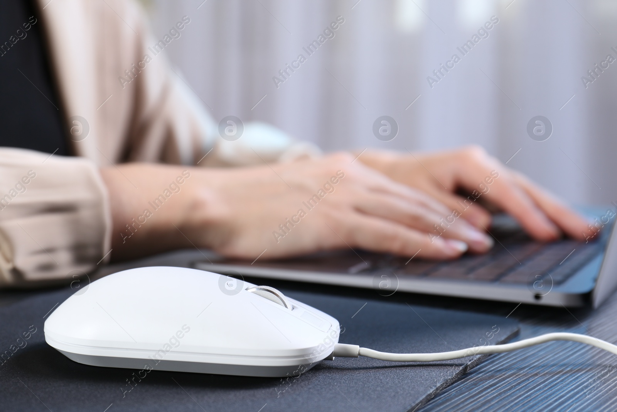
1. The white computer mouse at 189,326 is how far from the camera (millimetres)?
243 millimetres
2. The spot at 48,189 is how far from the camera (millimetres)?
337 millimetres
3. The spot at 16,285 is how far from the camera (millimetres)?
331 millimetres
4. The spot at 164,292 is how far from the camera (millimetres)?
251 millimetres
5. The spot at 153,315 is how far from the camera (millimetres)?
245 millimetres
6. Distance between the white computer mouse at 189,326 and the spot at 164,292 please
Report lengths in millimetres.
17 millimetres
